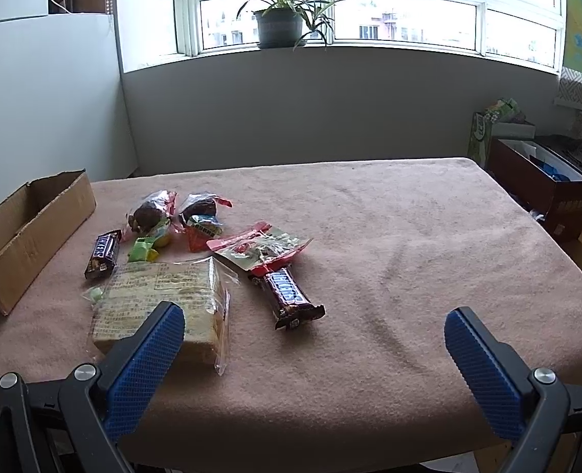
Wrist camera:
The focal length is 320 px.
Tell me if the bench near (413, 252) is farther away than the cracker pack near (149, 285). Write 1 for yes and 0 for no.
1
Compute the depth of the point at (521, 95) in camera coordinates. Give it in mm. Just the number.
770
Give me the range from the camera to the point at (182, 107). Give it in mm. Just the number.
834
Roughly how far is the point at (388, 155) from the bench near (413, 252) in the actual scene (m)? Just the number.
0.698
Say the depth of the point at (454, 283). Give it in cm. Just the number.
25.4
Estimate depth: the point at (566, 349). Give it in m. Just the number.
0.166
